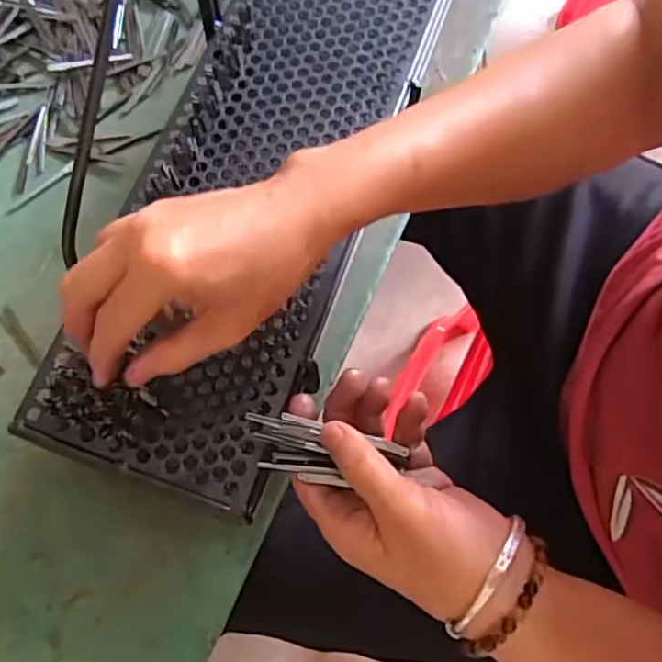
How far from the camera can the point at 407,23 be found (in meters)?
0.461

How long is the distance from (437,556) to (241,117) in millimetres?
300

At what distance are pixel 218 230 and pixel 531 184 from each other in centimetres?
17.9

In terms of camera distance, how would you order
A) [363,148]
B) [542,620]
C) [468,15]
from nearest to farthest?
[542,620]
[363,148]
[468,15]

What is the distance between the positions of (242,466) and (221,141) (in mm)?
212

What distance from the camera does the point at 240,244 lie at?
0.281 m

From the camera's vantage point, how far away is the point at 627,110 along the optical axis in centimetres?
34.0

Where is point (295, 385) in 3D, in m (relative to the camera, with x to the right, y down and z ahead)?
(-0.021, 0.031, 0.367)

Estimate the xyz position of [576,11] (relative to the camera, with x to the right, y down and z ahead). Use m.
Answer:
(0.494, -0.650, 1.317)

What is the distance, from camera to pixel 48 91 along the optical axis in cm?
50.9

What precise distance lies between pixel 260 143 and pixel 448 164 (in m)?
0.150

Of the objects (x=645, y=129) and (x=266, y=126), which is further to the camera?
(x=266, y=126)

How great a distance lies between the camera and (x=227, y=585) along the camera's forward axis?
393 millimetres

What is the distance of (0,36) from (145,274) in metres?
0.390

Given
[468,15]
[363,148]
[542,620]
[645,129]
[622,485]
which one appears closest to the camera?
[542,620]

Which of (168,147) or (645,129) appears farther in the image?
(168,147)

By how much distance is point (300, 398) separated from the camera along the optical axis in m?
0.342

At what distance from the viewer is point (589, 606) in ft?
0.985

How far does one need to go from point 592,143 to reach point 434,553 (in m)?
0.224

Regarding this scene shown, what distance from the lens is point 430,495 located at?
11.72 inches

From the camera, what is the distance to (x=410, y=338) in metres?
1.118

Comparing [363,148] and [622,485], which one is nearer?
[363,148]

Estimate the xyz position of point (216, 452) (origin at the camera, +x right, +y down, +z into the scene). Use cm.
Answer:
(-6.4, 6.7, 35.1)
